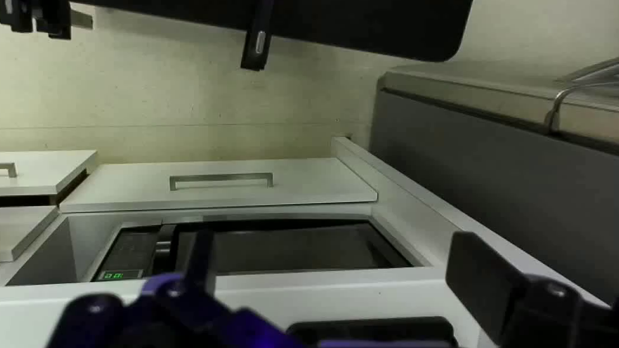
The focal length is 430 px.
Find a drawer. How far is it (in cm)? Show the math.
Location: (307, 181)
Edges: (76, 188), (361, 179)
Size in pixels = sqrt((361 - 76)^2 + (188 - 179)^2) = 285 px
True size: about 67.3 cm
Depth = focal length * true size / size in pixels = 430 * 67.3 / 285 = 101.5 cm
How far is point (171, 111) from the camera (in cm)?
125.5
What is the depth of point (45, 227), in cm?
82.6
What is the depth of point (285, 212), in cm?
90.8
